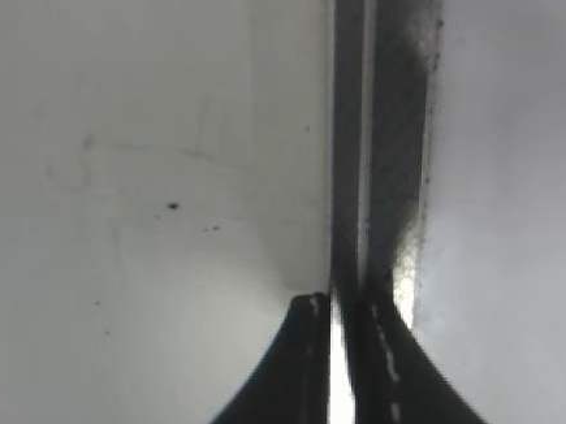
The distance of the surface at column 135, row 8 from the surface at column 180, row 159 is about 0.025 metres.
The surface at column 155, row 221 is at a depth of 0.112 metres.
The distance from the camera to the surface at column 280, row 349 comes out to 0.097 metres.
